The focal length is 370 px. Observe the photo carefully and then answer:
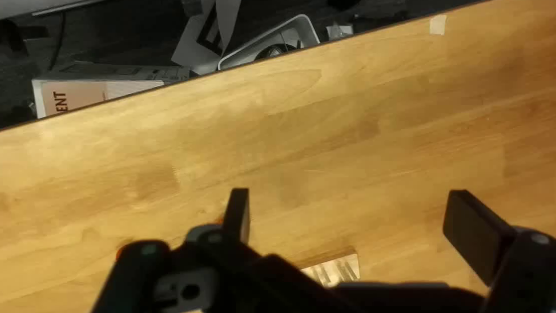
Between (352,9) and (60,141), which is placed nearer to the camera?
(60,141)

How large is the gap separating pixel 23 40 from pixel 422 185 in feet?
1.970

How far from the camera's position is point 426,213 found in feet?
2.016

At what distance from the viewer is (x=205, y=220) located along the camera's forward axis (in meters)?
0.533

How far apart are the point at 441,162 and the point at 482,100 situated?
110 millimetres

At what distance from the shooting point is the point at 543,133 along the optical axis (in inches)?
23.93

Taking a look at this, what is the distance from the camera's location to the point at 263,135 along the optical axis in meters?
0.507

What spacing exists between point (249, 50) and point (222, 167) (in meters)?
0.730

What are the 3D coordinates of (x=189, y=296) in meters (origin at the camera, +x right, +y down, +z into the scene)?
(-0.028, 0.043, 0.114)

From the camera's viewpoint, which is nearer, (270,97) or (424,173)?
(270,97)

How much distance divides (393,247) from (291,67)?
1.165 ft

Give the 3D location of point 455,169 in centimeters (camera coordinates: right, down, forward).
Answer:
(28.7, 2.0, 59.6)

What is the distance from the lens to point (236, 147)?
504 millimetres

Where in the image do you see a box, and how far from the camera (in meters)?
(76,95), 0.812 meters

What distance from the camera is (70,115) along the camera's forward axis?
44.6cm

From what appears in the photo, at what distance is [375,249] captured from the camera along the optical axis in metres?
0.620

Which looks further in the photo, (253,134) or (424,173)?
(424,173)

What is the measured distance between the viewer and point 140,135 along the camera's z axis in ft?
1.547
